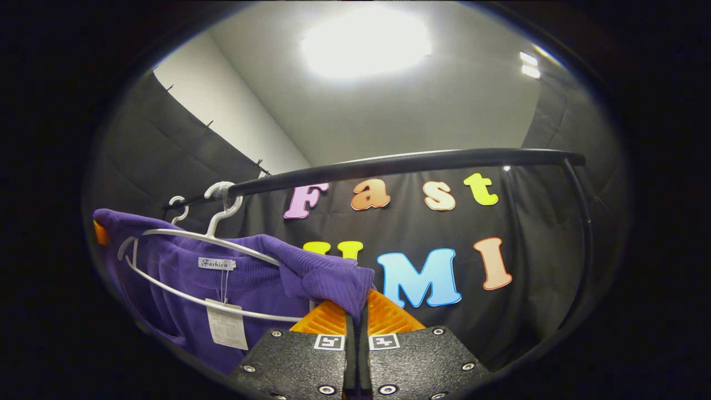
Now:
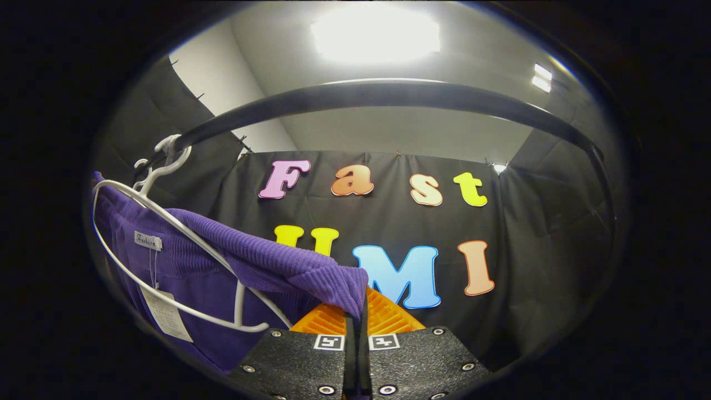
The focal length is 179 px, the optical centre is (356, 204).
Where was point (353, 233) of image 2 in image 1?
[375, 243]
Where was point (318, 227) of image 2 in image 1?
[343, 241]
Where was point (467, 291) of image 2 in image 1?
[486, 286]
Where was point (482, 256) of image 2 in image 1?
[498, 252]
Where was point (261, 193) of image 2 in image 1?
[286, 214]
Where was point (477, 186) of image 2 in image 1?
[487, 186]
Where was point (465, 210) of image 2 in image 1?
[477, 210]
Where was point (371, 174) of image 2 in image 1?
[387, 187]
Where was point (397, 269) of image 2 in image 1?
[419, 271]
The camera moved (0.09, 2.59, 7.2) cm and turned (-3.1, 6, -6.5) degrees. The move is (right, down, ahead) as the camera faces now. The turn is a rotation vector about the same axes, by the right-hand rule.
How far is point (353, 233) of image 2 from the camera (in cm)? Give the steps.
Same point in image 1: (375, 243)
Lens distortion: small
With the camera's turn undone = (375, 243) rotated by (3.1, -6, 6.5) degrees = (352, 234)
Shift in x = 352 − 353 = -1 px, too small to triangulate
Depth ≈ 74.1 cm
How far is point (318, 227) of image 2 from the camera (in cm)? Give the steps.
Same point in image 1: (343, 241)
Lens distortion: small
With the camera's turn undone = (343, 241) rotated by (3.1, -6, 6.5) degrees = (321, 229)
Shift in x = 321 − 318 = 3 px, too small to triangulate
Depth ≈ 77.5 cm
